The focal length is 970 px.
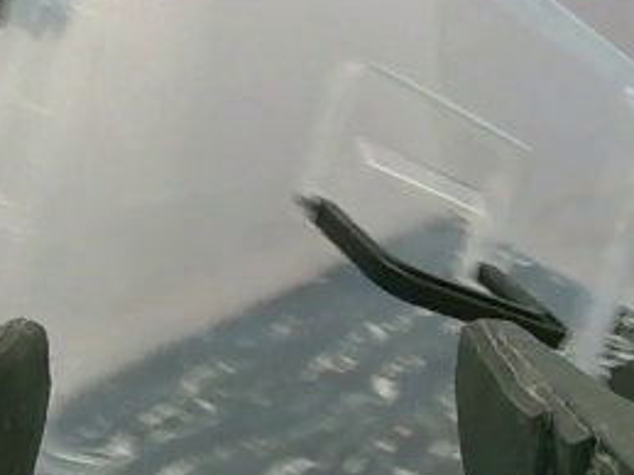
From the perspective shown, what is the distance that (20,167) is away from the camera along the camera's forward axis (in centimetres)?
20.2

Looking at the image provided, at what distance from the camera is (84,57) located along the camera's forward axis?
0.205 meters

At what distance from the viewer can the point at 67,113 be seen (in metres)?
0.205

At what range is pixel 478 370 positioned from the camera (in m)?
0.133

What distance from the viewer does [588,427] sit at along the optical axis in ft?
0.316

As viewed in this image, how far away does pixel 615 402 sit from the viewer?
10.5cm

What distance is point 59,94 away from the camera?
204 mm

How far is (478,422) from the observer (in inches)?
5.23

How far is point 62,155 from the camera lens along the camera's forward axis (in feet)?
0.677
